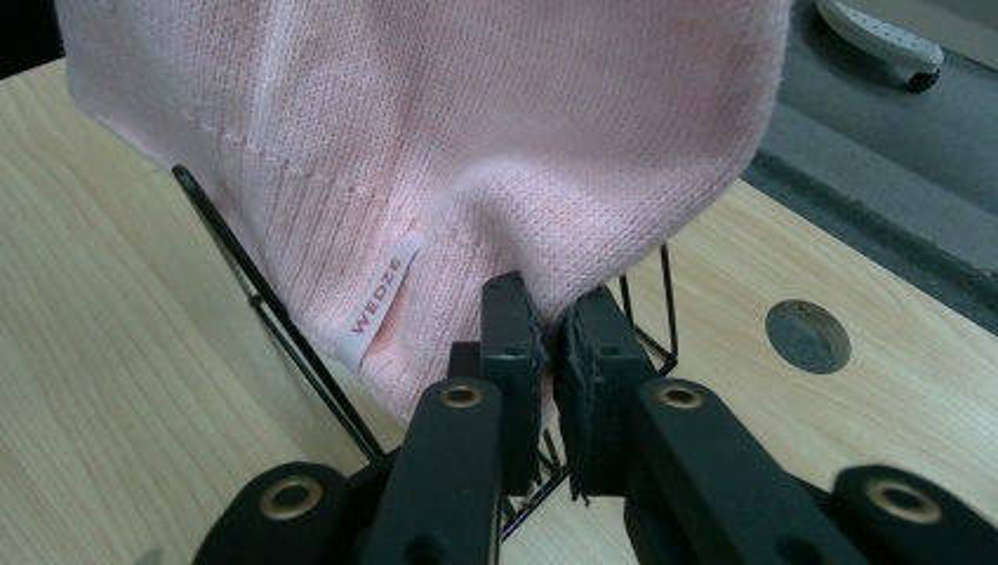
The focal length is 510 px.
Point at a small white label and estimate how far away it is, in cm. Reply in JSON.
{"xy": [354, 337], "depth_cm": 14.2}
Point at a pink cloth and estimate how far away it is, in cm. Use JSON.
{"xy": [521, 128], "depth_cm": 11.4}
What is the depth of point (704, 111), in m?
0.09
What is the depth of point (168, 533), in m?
0.23
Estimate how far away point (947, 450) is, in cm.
26.8
